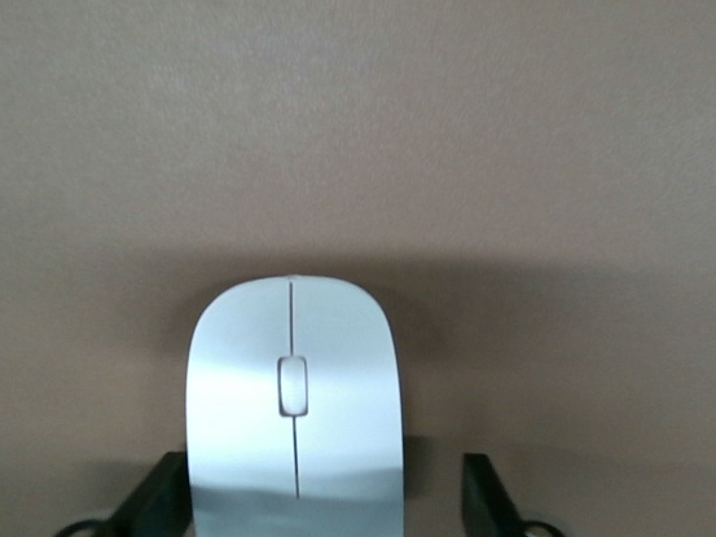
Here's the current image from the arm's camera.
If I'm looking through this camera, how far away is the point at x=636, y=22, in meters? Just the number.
0.139
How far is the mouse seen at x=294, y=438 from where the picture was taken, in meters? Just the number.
0.135
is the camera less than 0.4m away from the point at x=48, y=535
yes
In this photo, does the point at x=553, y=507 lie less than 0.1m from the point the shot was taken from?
no
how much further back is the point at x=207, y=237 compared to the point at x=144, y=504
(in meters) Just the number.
0.020
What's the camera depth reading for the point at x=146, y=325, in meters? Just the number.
0.145
